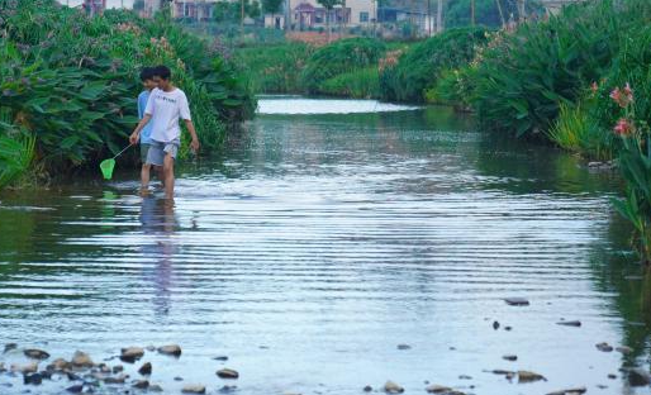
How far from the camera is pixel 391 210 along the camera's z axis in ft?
55.1

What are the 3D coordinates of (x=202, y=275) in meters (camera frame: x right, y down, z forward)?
(-0.97, 0.61, 11.61)

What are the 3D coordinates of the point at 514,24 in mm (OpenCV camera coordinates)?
(4950, -4525, 38914)

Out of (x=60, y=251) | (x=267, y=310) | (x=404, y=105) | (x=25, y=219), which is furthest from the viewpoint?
(x=404, y=105)

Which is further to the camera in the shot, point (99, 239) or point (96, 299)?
point (99, 239)

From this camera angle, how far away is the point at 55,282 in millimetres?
11205

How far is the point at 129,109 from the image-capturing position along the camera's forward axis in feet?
75.1

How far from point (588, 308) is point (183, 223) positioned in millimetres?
5998

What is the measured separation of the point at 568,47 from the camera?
31647 millimetres

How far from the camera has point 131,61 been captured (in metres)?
23.7

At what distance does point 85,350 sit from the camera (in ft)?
28.4

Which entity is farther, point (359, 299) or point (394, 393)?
point (359, 299)

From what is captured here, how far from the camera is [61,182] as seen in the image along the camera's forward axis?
20.5 meters

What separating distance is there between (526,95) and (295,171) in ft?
36.6

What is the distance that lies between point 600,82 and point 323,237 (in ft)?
46.8

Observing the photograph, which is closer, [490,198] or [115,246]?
[115,246]

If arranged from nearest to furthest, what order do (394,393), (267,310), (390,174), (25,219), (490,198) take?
(394,393) < (267,310) < (25,219) < (490,198) < (390,174)

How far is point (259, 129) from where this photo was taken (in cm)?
3645

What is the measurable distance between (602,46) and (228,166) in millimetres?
10754

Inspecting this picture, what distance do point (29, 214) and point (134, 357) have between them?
806cm

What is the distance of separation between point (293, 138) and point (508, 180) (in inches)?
451

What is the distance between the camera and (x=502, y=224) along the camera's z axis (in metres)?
15.4

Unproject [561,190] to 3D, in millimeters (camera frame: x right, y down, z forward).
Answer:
(3147, -94, 19880)
